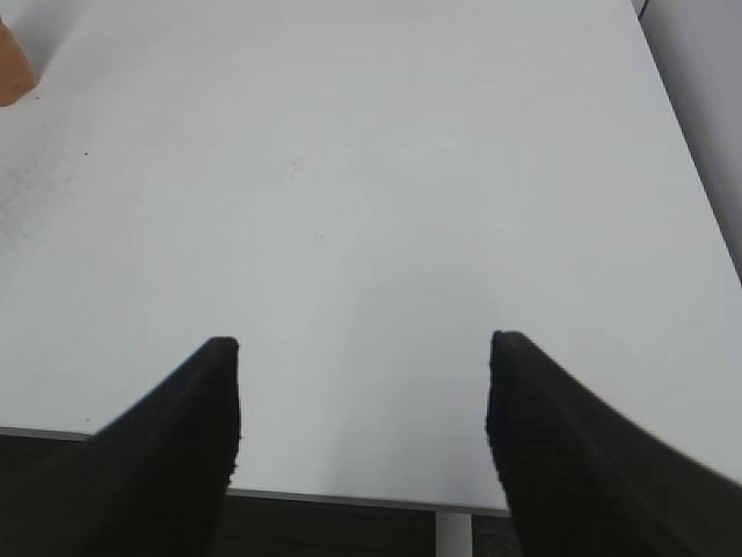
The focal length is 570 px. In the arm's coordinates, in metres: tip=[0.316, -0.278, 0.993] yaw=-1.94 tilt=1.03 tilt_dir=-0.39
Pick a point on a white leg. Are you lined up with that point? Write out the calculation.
White leg: at (452, 535)
Where the gripper would land if lowered straight down: (346, 545)
Error right in the picture ≈ 0.065 m
Error up in the picture ≈ 0.010 m
Picture right, in the arm's axes = (cos(yaw), sin(yaw)) = (cos(-1.94), sin(-1.94)) = (-0.361, -0.933)
Picture up, in the arm's axes = (-sin(yaw), cos(yaw)) = (0.933, -0.361)
Move = error right × picture right + error up × picture up = 0.065 × (-0.361, -0.933) + 0.010 × (0.933, -0.361) = (-0.014, -0.064) m
Target = tip + move = (0.316, -0.278) + (-0.014, -0.064) = (0.302, -0.342) m
Distance to move = √((-0.014)² + (-0.064)²) = 0.066 m
Lined up (within 0.02 m)? 0.066 ≥ 0.02, so no
